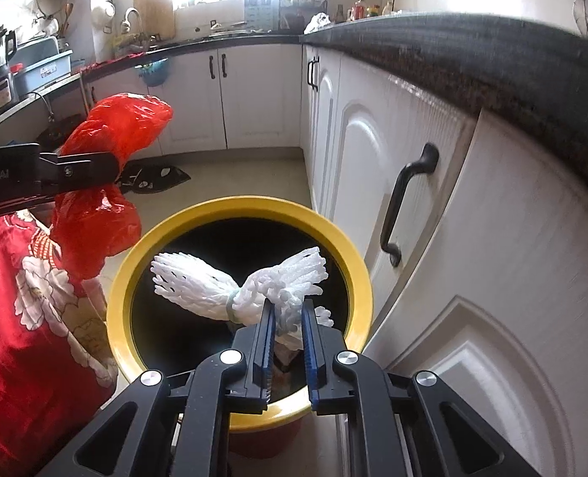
Operator: Depth reading at the surface at (x=384, y=214) in centimetres? Just the number.
Robot: 27
Operator: From the surface at (x=135, y=160), how far is the surface at (x=103, y=377) in centimetres? Just the number.
Robot: 155
Operator: Judging from the image, how far is the surface at (x=439, y=188) from the surface at (x=373, y=456) in centimetres? Just the number.
Robot: 17
Operator: How far back from the lens is the surface at (x=373, y=456) in centimetres? Just the number.
Robot: 4
Operator: Check whether the surface at (x=439, y=188) lies at a greater depth than the surface at (x=299, y=194). Yes or no?
Robot: no
Operator: Please report the distance between the lens and the surface at (x=135, y=160). Give it in centimetres. Just the number.
Robot: 134
